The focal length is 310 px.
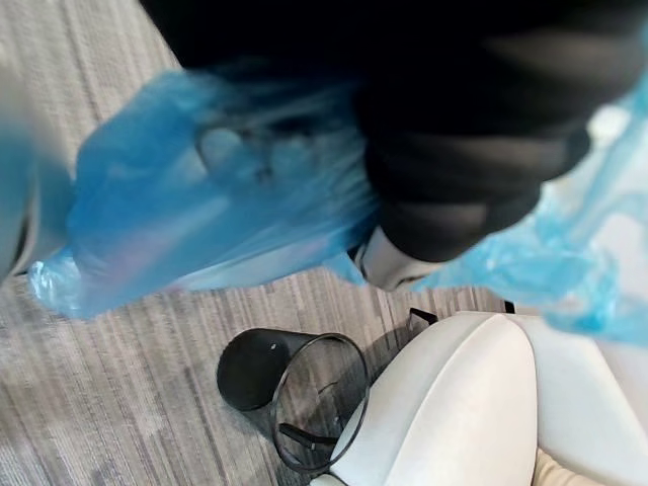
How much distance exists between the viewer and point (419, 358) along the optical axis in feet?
2.36

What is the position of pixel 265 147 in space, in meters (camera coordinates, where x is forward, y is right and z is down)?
(0.079, -0.018, -0.027)

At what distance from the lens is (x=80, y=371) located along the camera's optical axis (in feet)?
1.64

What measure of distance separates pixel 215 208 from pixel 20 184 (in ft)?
0.16

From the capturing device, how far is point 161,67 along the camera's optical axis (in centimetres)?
58.5

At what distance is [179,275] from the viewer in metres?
0.12

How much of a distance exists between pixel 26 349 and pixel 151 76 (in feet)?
1.66

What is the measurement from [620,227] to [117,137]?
0.593 feet

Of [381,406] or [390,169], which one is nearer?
[390,169]

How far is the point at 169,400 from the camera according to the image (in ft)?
1.93

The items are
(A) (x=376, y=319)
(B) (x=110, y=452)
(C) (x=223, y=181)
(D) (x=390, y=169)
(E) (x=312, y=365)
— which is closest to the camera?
(D) (x=390, y=169)

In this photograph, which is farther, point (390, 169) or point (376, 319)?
point (376, 319)

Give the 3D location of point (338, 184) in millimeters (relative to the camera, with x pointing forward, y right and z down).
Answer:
(87, 2, -19)

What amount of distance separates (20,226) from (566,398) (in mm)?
1107

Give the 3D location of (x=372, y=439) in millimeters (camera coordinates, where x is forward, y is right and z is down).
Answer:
(578, 73, 357)

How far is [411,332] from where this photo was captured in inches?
46.28

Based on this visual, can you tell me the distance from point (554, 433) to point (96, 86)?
1329 mm

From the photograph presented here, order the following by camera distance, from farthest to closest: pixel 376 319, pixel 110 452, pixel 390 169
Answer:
pixel 376 319 > pixel 110 452 > pixel 390 169

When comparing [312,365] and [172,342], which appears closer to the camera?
[172,342]

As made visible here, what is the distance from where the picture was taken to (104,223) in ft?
0.32

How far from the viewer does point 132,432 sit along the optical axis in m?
0.55

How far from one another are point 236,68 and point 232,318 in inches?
26.57

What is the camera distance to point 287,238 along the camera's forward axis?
0.10 metres
